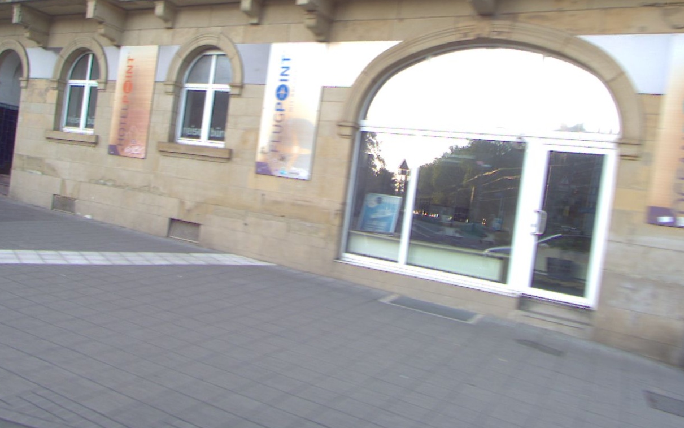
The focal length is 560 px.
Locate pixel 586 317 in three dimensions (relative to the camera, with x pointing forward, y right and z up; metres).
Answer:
(7.67, 3.14, -1.29)

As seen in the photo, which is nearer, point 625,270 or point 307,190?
point 625,270

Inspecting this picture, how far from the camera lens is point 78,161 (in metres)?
11.7

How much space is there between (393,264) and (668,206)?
3617mm

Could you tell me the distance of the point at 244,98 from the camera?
9.85 m

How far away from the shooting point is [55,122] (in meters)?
12.2

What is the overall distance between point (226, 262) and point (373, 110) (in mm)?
3353

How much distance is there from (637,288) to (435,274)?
2.55m

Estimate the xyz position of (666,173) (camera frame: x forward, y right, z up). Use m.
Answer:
(7.11, 3.84, 0.47)

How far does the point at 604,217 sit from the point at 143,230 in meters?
7.98

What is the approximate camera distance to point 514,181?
1292 centimetres

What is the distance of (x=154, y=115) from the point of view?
10804 millimetres

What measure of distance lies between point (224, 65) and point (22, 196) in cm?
631

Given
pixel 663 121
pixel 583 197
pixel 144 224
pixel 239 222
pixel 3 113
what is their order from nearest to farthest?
pixel 663 121
pixel 583 197
pixel 239 222
pixel 144 224
pixel 3 113

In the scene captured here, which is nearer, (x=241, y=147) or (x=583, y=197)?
(x=583, y=197)

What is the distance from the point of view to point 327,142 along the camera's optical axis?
29.8ft

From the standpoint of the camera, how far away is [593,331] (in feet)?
24.3

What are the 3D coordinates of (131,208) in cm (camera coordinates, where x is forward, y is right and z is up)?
(1097, -428, 9)

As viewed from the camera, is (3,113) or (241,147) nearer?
(241,147)

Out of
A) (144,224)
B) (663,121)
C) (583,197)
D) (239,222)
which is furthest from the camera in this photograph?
(144,224)

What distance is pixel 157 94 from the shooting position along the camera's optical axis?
10.8 metres

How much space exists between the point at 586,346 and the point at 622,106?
290 centimetres

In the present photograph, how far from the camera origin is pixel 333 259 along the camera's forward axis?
898cm
